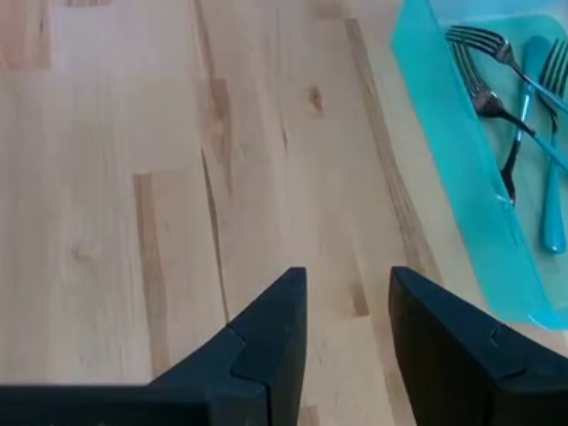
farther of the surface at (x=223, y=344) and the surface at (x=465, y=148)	the surface at (x=465, y=148)
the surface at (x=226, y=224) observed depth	28.9 cm
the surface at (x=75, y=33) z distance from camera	31.6 cm
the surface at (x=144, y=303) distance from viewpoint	26.9 cm
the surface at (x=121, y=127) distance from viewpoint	30.0 cm
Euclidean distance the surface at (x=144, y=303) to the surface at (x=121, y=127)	11.3 cm
